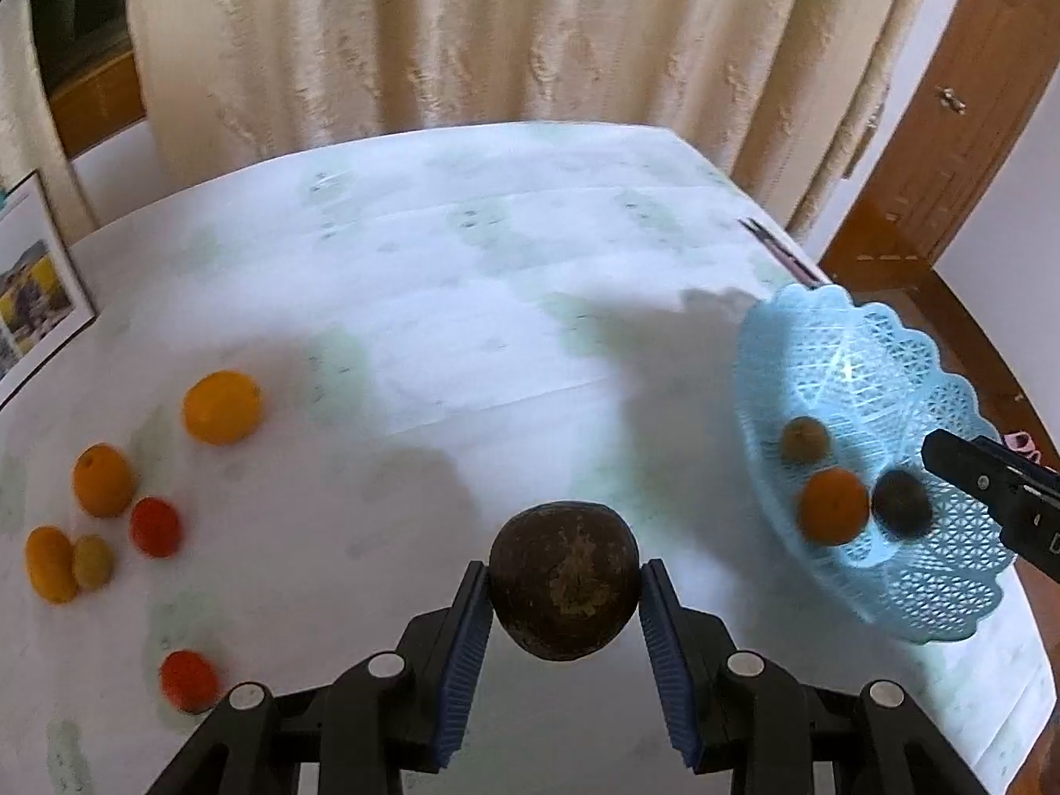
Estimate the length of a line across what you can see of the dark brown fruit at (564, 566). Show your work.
Physical size ≈ 3.9 cm
Endpoints: (564, 501), (564, 660)
Size in the image = 660 − 501 = 159 px
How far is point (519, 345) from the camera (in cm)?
26.2
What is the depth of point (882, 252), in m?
1.450
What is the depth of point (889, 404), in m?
0.270
